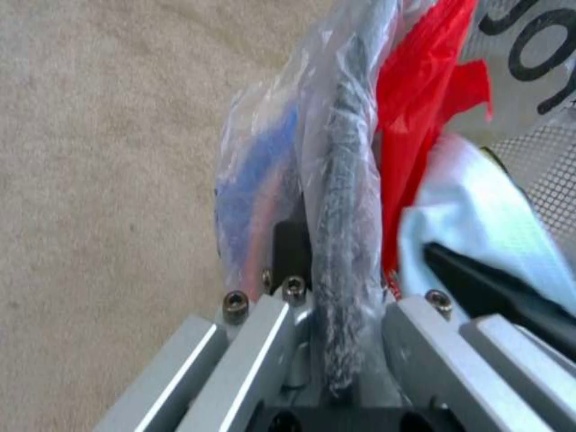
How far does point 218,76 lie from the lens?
24.83 inches

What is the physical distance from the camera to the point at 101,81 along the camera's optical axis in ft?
1.701

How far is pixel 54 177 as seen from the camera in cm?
44.3

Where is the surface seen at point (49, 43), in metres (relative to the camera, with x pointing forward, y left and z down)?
(0.500, 0.406, -0.215)

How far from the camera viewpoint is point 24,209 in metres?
0.414

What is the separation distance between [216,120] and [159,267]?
0.248 metres

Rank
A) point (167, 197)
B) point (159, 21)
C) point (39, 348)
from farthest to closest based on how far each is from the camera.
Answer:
1. point (159, 21)
2. point (167, 197)
3. point (39, 348)

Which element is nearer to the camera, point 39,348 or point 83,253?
point 39,348

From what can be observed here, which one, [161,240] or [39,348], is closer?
[39,348]

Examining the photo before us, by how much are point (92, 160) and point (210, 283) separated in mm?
241

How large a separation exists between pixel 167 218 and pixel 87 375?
0.199 m

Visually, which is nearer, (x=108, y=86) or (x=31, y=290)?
(x=31, y=290)

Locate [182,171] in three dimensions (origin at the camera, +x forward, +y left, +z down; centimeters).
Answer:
(53.0, 19.0, -5.5)

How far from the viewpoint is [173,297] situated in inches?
18.08

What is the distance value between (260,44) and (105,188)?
0.437m

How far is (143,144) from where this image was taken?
0.515 metres

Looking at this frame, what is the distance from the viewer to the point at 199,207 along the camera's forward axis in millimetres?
522

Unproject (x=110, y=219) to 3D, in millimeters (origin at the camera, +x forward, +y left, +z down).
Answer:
(456, 276, 8)

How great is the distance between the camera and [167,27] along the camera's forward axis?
24.17 inches

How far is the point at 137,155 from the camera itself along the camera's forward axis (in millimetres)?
505

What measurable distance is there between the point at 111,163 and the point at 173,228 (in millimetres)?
127

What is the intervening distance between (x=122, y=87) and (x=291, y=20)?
0.466 meters

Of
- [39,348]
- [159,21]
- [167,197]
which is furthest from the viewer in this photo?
[159,21]
